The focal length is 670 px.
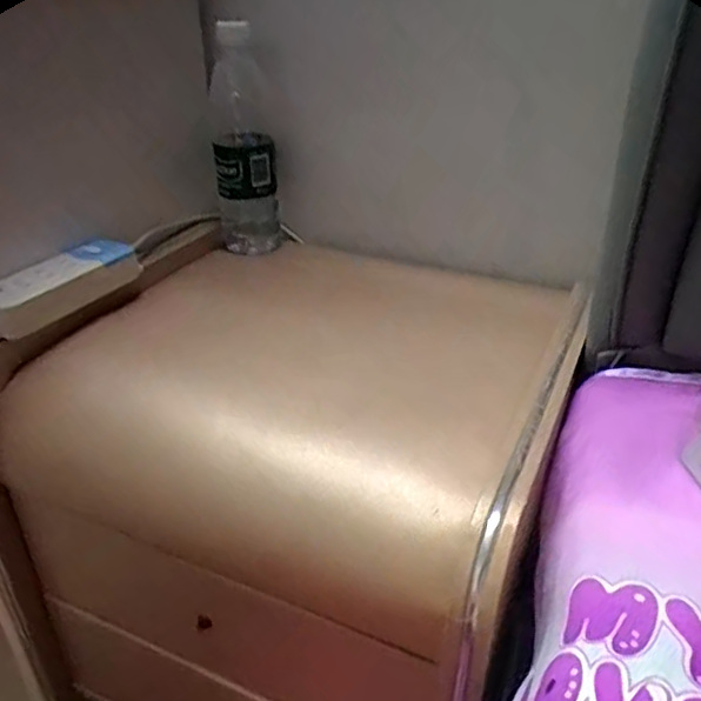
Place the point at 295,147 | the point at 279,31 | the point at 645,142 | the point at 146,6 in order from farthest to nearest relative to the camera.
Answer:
the point at 295,147
the point at 279,31
the point at 146,6
the point at 645,142

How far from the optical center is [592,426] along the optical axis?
431mm

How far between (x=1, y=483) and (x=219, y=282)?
277mm

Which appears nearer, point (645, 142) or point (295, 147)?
point (645, 142)

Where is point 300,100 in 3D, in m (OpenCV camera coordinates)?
(-0.049, -0.246, 0.657)

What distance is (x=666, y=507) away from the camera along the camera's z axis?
0.36 meters

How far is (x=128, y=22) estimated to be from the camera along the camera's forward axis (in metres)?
0.50

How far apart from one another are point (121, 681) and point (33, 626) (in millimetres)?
108

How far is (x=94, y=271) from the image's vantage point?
1.845 feet

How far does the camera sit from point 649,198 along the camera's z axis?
0.42 meters

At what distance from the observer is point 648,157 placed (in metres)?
0.41

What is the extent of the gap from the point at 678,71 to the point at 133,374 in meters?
0.47

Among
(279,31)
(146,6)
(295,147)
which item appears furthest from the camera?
(295,147)

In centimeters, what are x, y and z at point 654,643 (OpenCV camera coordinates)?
(13.2, 12.8, 29.1)

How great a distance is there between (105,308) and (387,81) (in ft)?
1.17

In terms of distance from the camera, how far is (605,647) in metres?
0.29

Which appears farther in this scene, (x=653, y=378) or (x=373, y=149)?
(x=373, y=149)

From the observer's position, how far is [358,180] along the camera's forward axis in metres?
0.72

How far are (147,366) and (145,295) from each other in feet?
0.22

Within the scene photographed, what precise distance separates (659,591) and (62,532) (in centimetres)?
45.1

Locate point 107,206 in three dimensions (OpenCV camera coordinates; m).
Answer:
(-0.259, -0.154, 0.713)

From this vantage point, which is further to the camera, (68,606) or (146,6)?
(68,606)

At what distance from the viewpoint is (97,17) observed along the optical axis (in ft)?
1.41
